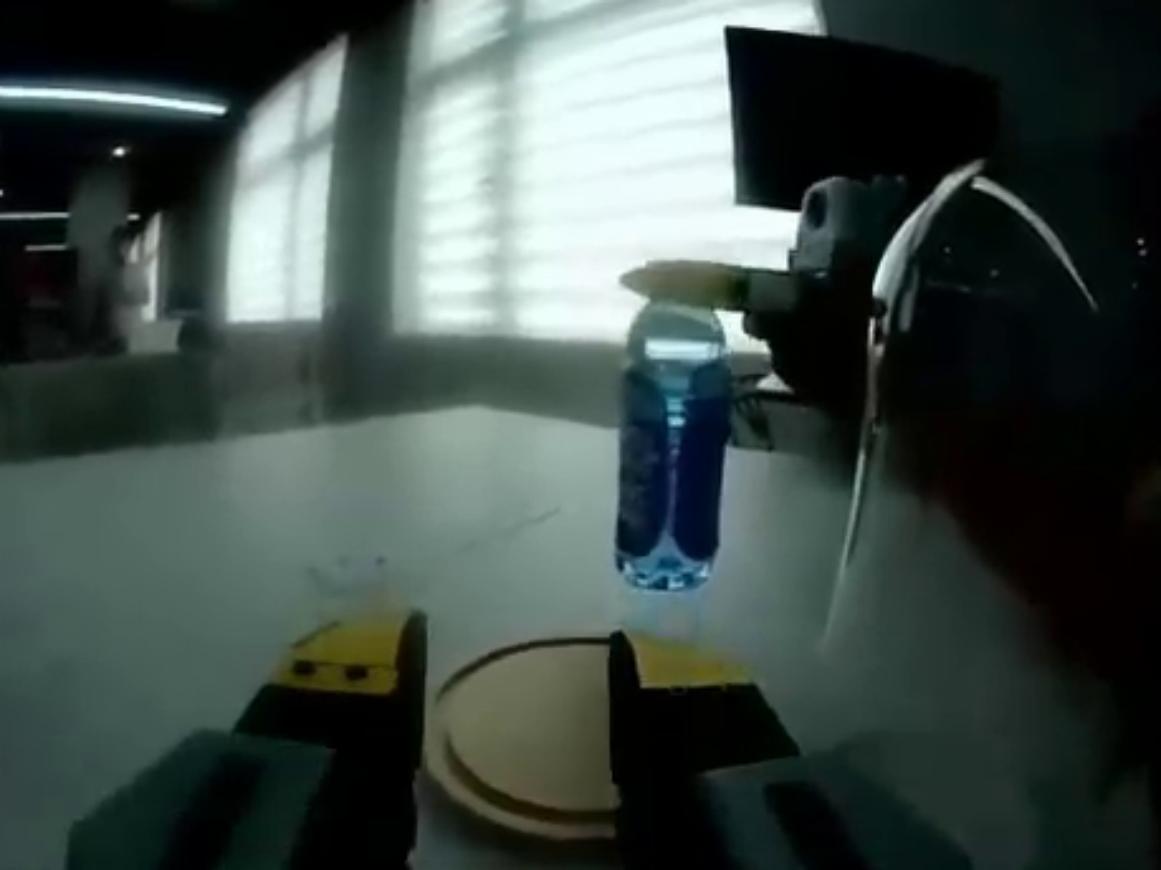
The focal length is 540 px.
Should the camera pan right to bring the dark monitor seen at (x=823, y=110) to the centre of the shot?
yes
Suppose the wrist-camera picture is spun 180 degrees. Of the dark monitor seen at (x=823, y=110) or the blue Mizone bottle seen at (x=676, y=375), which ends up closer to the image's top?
the blue Mizone bottle
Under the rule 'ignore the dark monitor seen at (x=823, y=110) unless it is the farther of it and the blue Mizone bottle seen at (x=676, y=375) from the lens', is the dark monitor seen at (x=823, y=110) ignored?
no
